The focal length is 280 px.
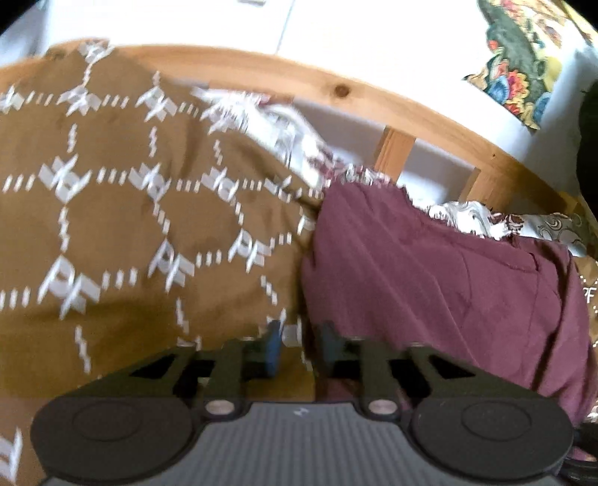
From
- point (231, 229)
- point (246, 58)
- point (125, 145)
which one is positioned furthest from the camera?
point (246, 58)

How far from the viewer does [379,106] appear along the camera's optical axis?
335 mm

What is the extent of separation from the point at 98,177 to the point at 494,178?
0.56 m

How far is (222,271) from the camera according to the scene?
20.1 cm

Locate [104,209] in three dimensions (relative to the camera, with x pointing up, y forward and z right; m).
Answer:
(0.031, 0.141, -0.124)

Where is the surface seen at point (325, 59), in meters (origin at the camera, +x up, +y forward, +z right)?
(0.304, 0.343, 0.035)

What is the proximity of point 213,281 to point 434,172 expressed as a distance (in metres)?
0.40

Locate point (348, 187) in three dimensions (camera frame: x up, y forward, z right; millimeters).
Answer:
(80, 302, 52)

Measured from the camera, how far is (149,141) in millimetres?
182

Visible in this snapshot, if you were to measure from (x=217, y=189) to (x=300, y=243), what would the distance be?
0.09 metres

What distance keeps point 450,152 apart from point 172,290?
430mm

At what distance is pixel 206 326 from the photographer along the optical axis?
170mm

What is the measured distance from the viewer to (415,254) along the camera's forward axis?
246 millimetres

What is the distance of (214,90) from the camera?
29.5 cm

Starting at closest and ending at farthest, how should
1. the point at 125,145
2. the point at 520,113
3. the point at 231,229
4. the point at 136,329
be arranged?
the point at 136,329 < the point at 125,145 < the point at 231,229 < the point at 520,113

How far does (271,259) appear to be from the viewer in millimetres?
229

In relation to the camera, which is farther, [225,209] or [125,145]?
[225,209]

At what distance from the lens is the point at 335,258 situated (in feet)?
0.67

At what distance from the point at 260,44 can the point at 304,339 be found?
1.333 ft

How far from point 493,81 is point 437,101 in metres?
0.14

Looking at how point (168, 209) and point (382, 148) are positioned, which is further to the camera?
point (382, 148)

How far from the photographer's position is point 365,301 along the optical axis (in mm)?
173

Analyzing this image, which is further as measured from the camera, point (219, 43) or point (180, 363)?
point (219, 43)
